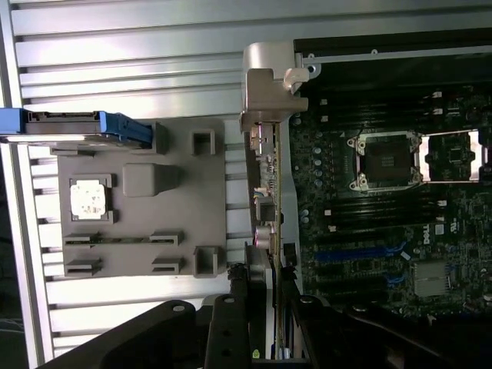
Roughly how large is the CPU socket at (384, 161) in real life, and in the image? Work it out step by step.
Actual size ~ 8.2 cm
Edges: (354, 163), (417, 160)
Size in pixels = sqrt((417 - 354)**2 + (163 - 160)**2) = 63 px
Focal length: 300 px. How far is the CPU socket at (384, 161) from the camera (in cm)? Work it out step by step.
Distance from the camera = focal length * actual size / size in pixels = 300 * 8.2 / 63 = 39.0 cm
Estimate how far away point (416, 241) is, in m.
0.397
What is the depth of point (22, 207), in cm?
40.2
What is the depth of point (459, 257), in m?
0.400
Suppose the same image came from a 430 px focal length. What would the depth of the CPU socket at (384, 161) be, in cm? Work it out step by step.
Distance from the camera = focal length * actual size / size in pixels = 430 * 8.2 / 63 = 56.0 cm
